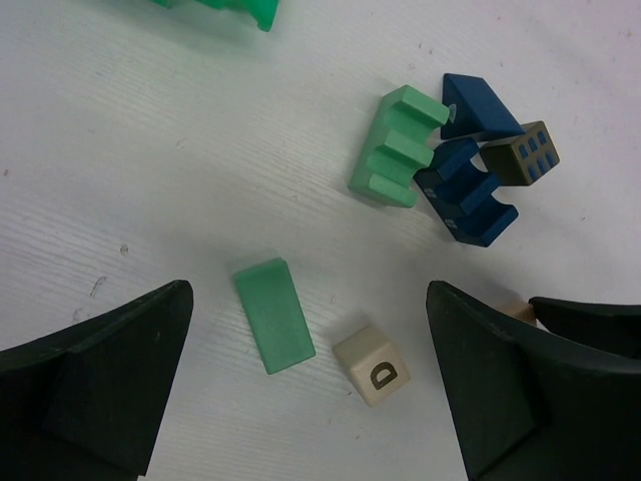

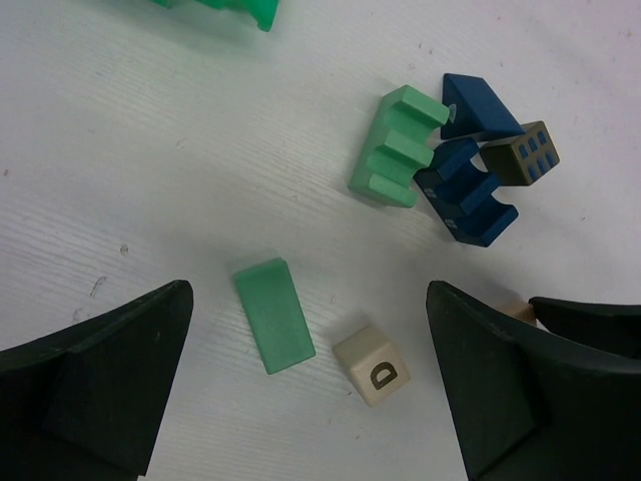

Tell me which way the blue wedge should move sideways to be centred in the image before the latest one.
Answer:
left
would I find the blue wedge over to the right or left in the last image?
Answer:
right
